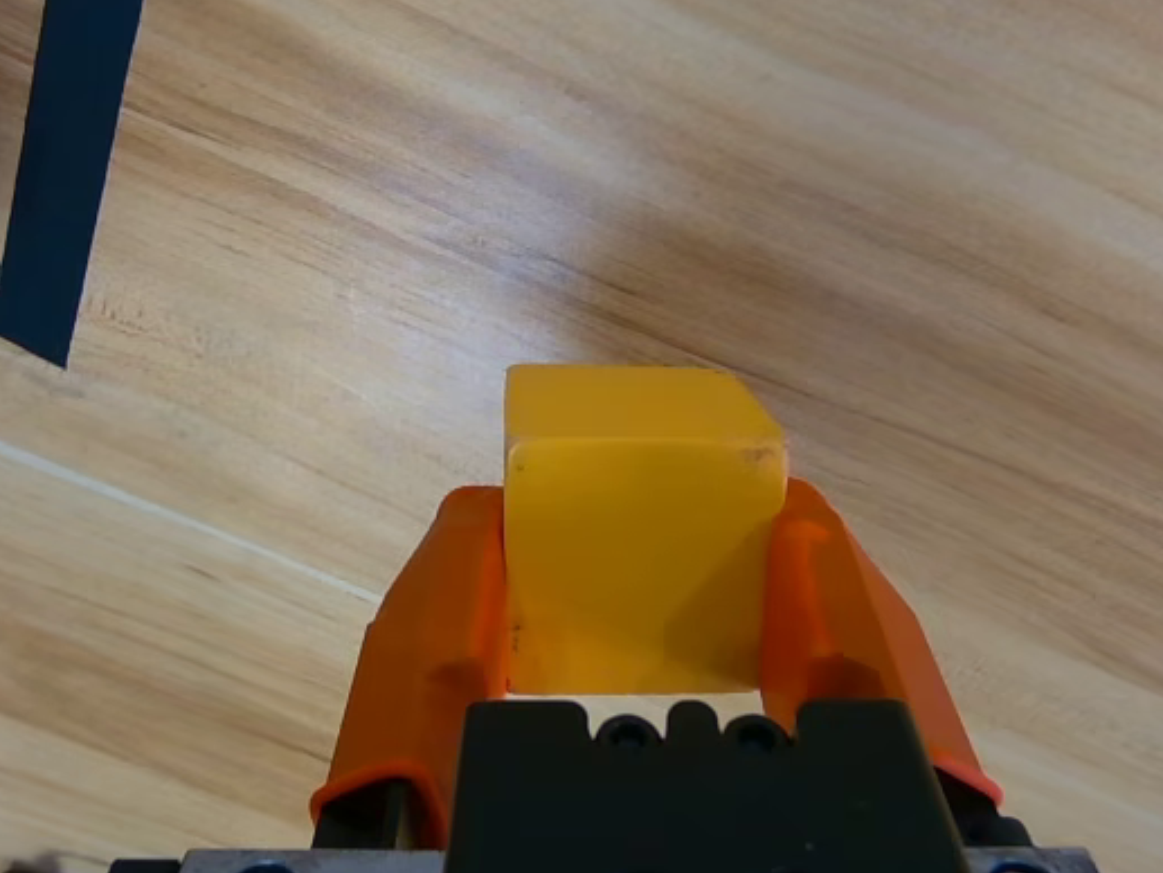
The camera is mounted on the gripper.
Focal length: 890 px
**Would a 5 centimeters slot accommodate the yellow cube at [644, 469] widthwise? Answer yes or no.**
yes

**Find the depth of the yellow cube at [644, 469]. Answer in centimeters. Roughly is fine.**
The depth is 12 centimeters.

